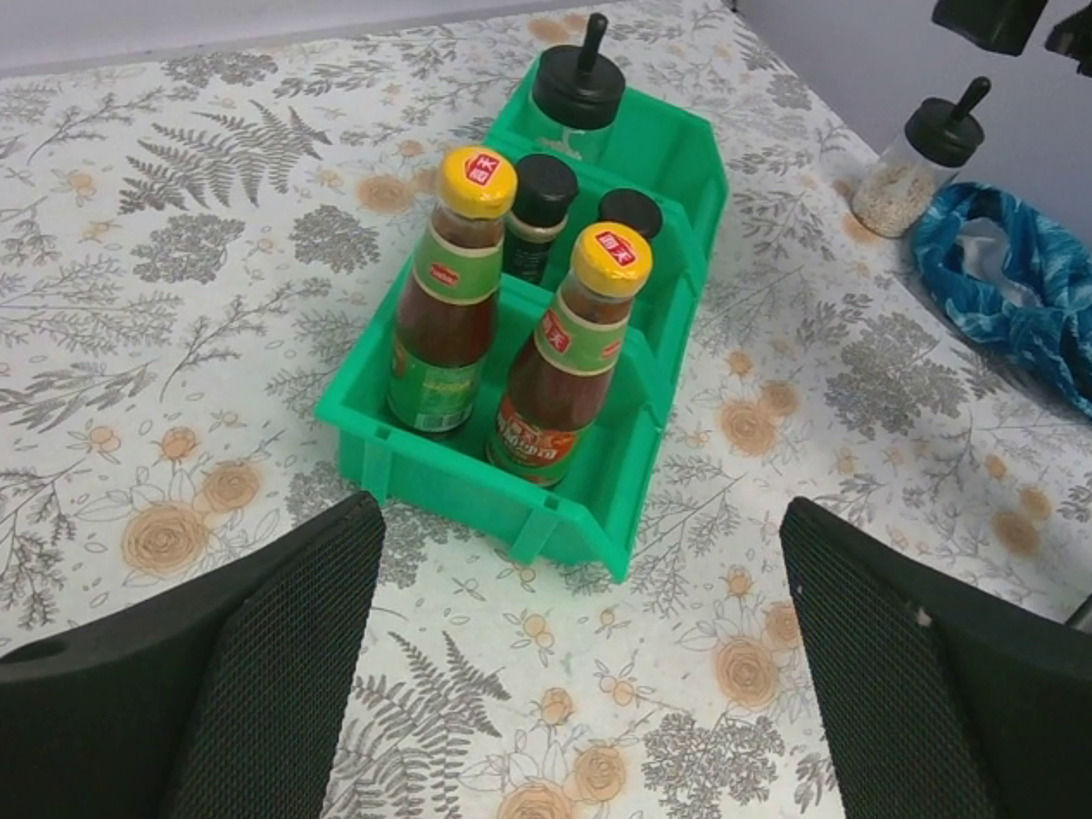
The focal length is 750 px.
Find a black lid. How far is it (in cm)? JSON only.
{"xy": [577, 88], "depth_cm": 49.4}
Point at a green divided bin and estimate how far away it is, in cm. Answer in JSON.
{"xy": [567, 524], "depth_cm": 38.7}
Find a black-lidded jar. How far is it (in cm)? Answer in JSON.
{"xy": [546, 192], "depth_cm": 44.1}
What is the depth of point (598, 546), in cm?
38.3
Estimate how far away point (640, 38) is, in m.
0.759
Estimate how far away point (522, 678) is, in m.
0.394
